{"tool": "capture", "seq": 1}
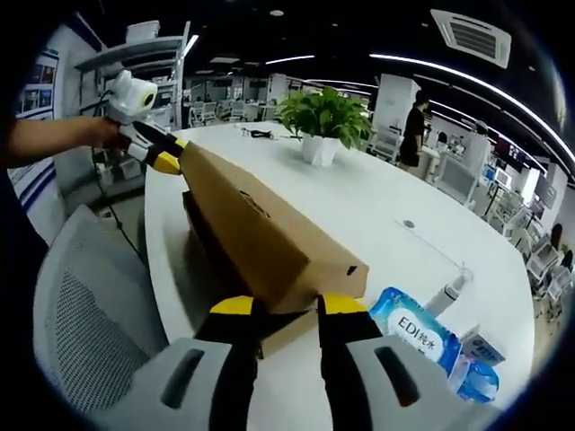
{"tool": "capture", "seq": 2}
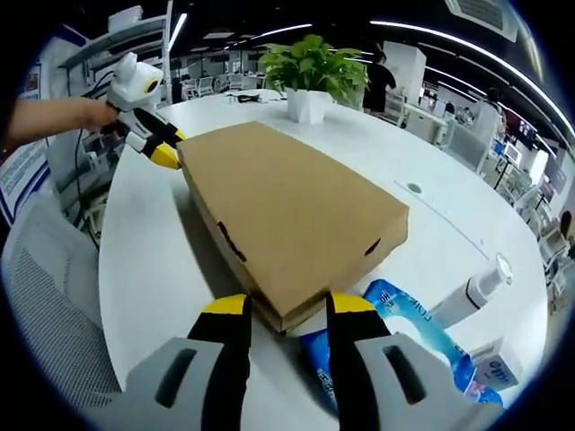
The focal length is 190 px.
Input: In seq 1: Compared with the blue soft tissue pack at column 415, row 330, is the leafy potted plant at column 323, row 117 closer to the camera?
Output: no
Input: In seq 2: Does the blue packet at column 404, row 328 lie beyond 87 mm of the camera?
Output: yes
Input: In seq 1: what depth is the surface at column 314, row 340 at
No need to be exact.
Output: approx. 209 mm
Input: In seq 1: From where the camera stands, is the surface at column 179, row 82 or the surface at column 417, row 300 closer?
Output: the surface at column 417, row 300
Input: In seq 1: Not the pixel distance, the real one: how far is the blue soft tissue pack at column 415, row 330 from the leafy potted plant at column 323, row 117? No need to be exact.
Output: approx. 620 mm
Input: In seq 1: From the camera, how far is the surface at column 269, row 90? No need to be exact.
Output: approx. 5796 mm
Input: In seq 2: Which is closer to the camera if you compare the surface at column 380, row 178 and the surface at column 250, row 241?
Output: the surface at column 250, row 241
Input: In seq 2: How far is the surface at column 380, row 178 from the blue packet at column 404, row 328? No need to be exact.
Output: approx. 325 mm
